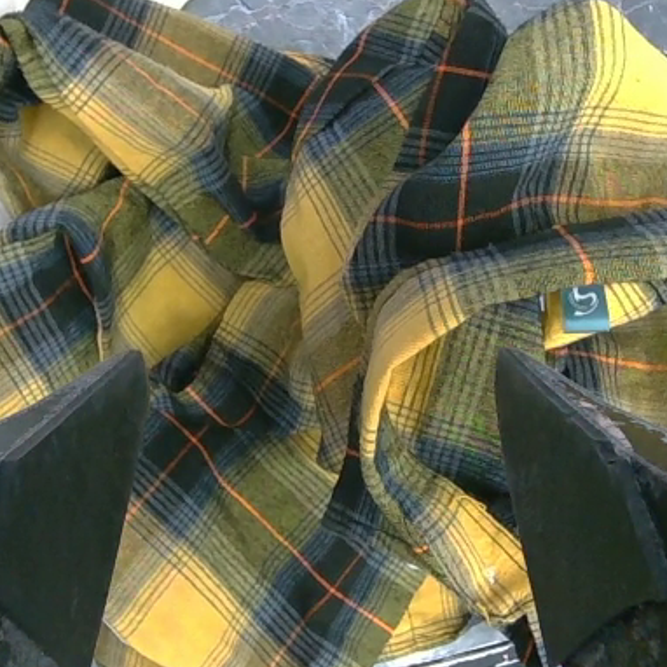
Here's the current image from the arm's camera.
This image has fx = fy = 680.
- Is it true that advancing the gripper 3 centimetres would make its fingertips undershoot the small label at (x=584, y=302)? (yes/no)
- Yes
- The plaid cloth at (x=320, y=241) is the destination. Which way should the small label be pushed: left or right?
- Left
